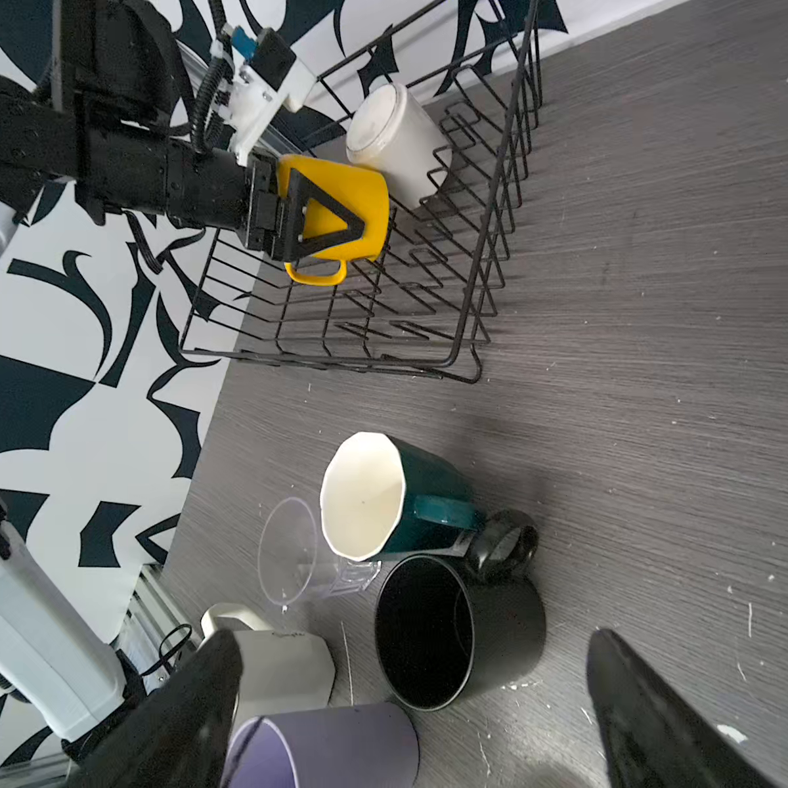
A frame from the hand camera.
How far does the yellow mug seen at <353, 184> sit from the gripper fingertips?
Answer:
Measured from the fingertips, the yellow mug seen at <353, 184> is 38.3 cm away.
How far does the dish rack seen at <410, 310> sit from the gripper fingertips?
Answer:
Measured from the fingertips, the dish rack is 42.1 cm away.
How far does the white mug seen at <287, 663> sit from the gripper fingertips?
Answer:
Measured from the fingertips, the white mug seen at <287, 663> is 34.9 cm away.
How far does the cup seen at <419, 521> sit from the gripper fingertips?
Answer:
Measured from the fingertips, the cup seen at <419, 521> is 20.6 cm away.
How far does the black mug seen at <427, 625> sit from the gripper fingertips?
Answer:
Measured from the fingertips, the black mug seen at <427, 625> is 25.2 cm away.
